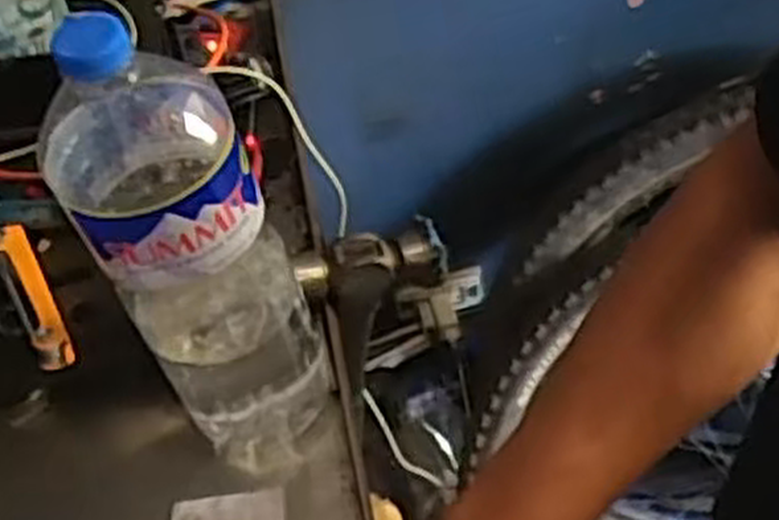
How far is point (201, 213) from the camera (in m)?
0.502
